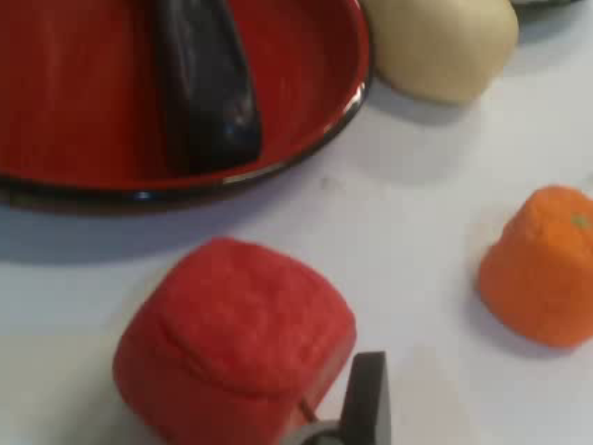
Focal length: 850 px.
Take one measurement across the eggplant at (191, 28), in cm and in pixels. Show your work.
Physical span: about 3.6 cm
Edge pixels: (155, 36), (232, 21)
Apparent span = sqrt((232 - 155)^2 + (36 - 21)^2) = 78 px
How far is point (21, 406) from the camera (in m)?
0.294
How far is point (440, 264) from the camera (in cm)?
38.9
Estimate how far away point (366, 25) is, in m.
0.436
